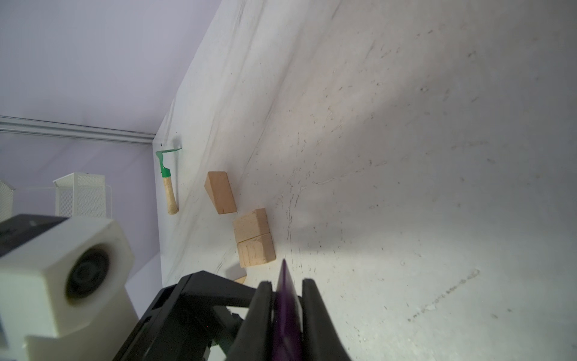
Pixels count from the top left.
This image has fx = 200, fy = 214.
- What is the distance between the camera and point 285,53?
[A] 9 centimetres
[B] 14 centimetres
[C] 23 centimetres
- C
- What's the distance from my viewpoint to point 446,110?
[A] 24 centimetres
[B] 12 centimetres
- B
- Find the distance between point 248,110 and the camera.
[A] 28 centimetres
[B] 16 centimetres
- A
- Need the closer of point 356,323 and point 522,319 to the camera.
[A] point 356,323
[B] point 522,319
- B
- How far back from the lens is point 321,245?
[A] 9 centimetres
[B] 19 centimetres
- B
